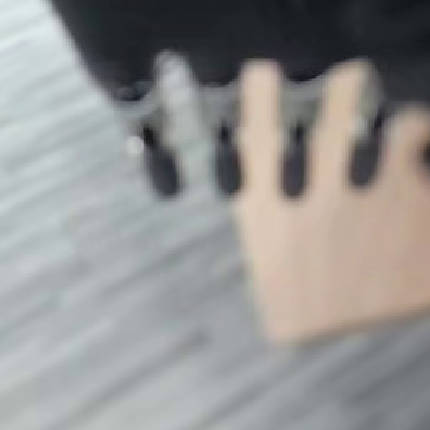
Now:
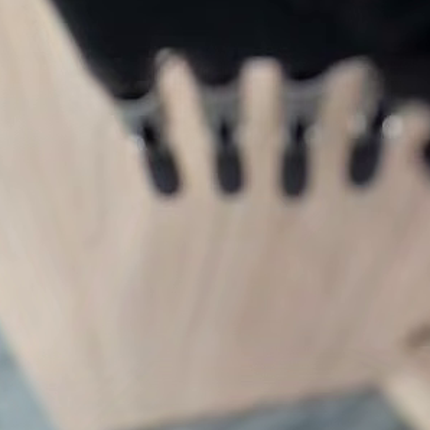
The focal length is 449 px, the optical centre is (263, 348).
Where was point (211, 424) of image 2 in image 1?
[386, 326]
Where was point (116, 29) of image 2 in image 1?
on the gripper
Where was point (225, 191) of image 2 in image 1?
on the gripper
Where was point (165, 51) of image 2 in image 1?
on the gripper
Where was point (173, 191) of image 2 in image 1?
on the gripper
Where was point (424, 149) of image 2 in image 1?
on the gripper
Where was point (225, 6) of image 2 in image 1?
on the gripper
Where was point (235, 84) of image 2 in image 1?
on the gripper
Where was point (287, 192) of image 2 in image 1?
on the gripper
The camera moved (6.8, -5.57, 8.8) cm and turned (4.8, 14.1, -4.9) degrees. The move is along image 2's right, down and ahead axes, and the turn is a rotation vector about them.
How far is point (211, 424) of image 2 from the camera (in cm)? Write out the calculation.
Same point in image 1: (386, 326)
Lens distortion: small
With the camera's turn undone = (386, 326) rotated by (-4.8, -14.1, 4.9) degrees = (272, 369)
Parallax in x = 272 - 211 = 61 px
Pixels from centre = 272 - 263 = 9 px
Depth = (focal length * move right - pixels from centre * move ahead) / parallax = (449 * 6.8 - 9 * 8.8) / 61 = (3053.2 - 79.2) / 61 = 2974 / 61 = 48.8 cm
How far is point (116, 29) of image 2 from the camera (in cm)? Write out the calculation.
Same point in image 1: it moves with the camera, so can't triangulate
Depth ≈ 7.7 cm
